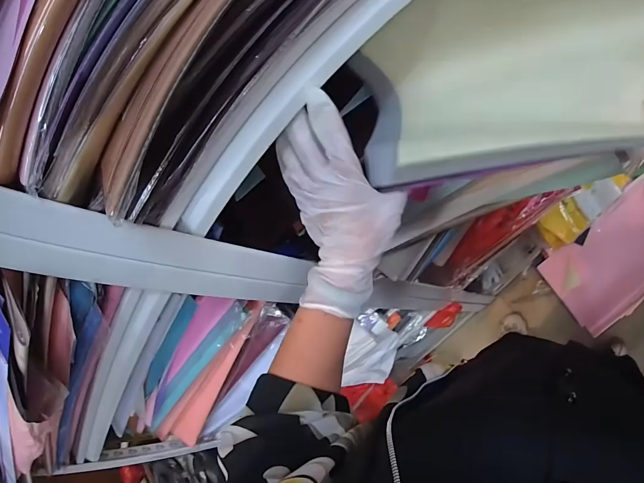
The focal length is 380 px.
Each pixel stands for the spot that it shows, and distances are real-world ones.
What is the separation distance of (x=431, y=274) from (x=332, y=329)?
530 millimetres

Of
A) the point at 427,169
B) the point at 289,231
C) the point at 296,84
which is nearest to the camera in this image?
the point at 296,84

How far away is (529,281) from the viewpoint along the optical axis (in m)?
1.127

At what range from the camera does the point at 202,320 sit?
0.589 metres

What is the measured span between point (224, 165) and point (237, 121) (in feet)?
0.143

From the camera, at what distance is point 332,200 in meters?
0.340

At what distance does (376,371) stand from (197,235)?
2.129 feet

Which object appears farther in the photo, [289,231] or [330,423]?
[289,231]

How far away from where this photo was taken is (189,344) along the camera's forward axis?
23.52 inches

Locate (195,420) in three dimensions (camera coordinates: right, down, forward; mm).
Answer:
(-291, 358, 702)

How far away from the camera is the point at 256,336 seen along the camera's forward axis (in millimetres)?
600

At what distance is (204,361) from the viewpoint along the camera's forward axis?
0.608 m

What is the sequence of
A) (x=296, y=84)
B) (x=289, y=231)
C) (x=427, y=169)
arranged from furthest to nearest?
(x=289, y=231) > (x=427, y=169) > (x=296, y=84)

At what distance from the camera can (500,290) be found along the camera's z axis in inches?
45.68

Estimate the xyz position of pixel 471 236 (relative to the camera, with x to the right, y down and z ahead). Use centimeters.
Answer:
(32.8, -1.3, 78.5)

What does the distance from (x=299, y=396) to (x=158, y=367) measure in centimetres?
38.1

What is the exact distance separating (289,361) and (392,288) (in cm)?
37.0

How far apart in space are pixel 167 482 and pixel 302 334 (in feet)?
2.592

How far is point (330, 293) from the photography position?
352mm

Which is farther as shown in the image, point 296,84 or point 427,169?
point 427,169

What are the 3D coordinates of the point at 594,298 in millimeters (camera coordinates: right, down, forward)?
(853, 183, 960)

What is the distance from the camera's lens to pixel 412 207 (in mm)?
450
